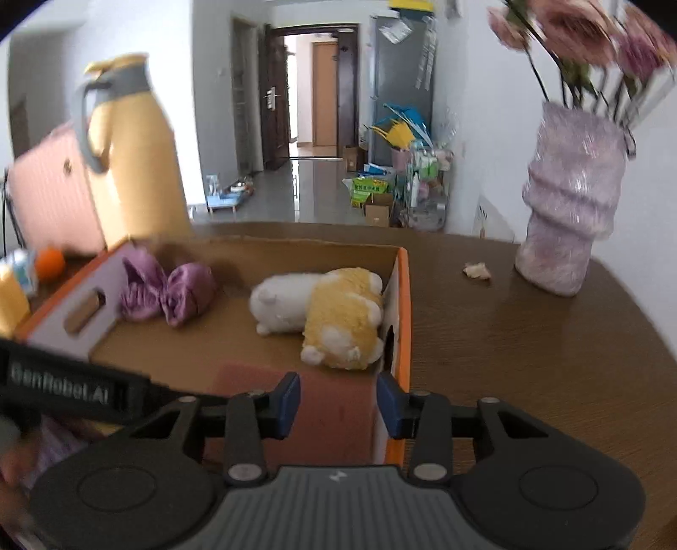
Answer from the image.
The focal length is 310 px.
Depth-wise, the spot at pixel x=419, y=122 or the yellow jug: which comes first?
=> The yellow jug
Find the lilac vase and give the pixel.
=> x=571, y=219
Give the pixel coordinates of the small crumb.
=> x=477, y=271
Point to any box.
=> x=403, y=322
